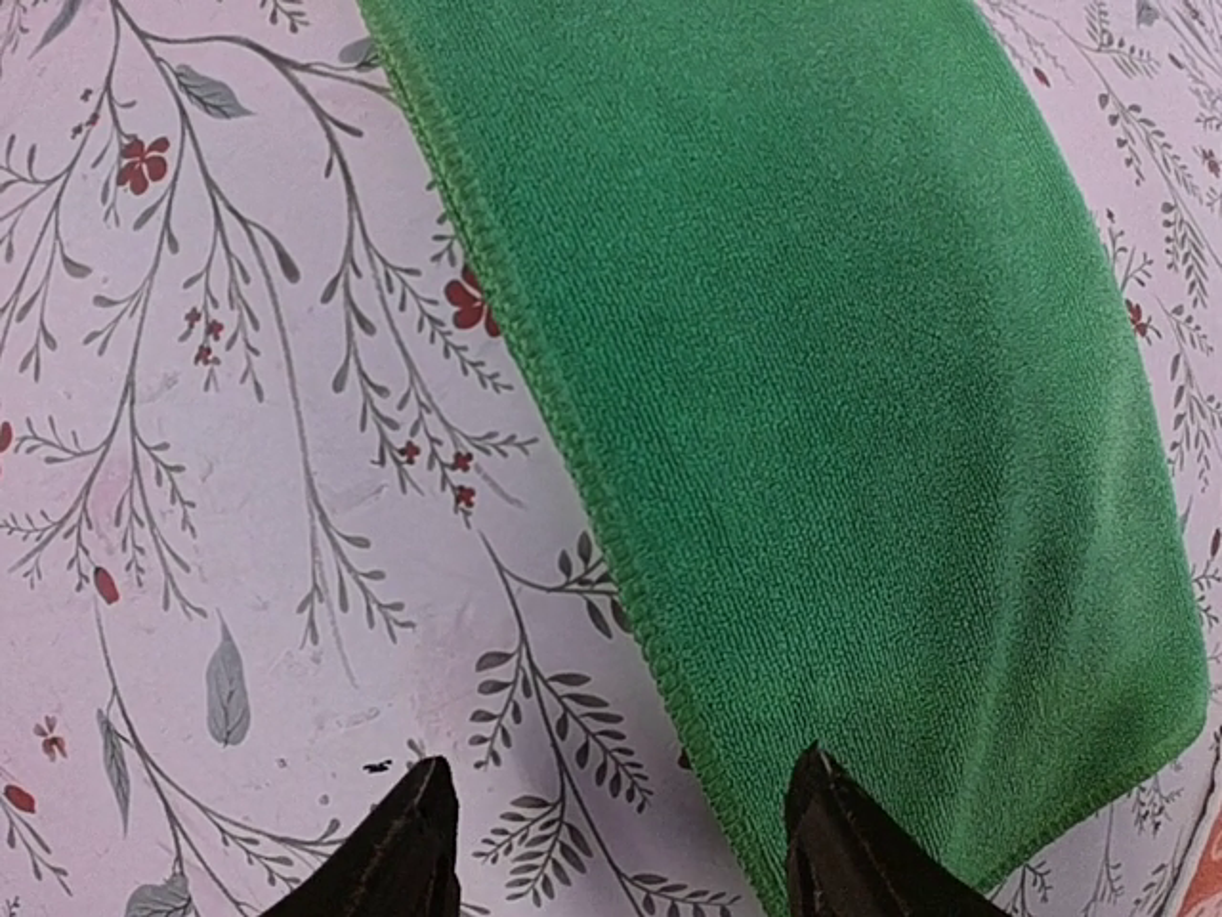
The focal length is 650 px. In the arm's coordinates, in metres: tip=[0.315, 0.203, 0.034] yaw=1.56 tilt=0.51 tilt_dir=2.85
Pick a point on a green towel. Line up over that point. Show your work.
Green towel: at (783, 243)
Where the gripper would land: (600, 727)
Offset right in the picture ≈ 0.038 m
Offset up in the picture ≈ 0.094 m
Picture right, in the arm's axes = (cos(yaw), sin(yaw)) = (cos(1.56), sin(1.56)) = (0.011, 1.000)
Picture up, in the arm's axes = (-sin(yaw), cos(yaw)) = (-1.000, 0.011)
Move = offset right × picture right + offset up × picture up = 0.038 × (0.011, 1.000) + 0.094 × (-1.000, 0.011) = (-0.094, 0.039) m
Target = tip + move = (0.315, 0.203) + (-0.094, 0.039) = (0.221, 0.242) m
Length of the move = √((-0.094)² + 0.039²) = 0.102 m
Lined up to begin with (within 0.02 m)? 0.102 ≥ 0.02, so no
